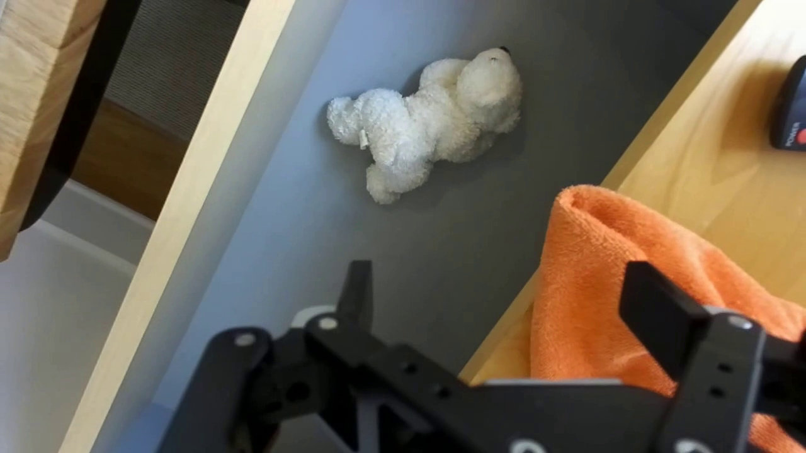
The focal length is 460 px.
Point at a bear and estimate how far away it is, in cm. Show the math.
Pixel: (435, 122)
Edge pixels: (366, 149), (518, 73)
Apparent span = √((518 − 366)² + (149 − 73)²) = 170 px
Real span ≈ 15.8 cm
Depth = focal length × real span / apparent span = 460 × 15.8 / 170 = 42.8 cm
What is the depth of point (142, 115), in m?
1.044
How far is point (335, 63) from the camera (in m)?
0.481
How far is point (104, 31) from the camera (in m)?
0.350
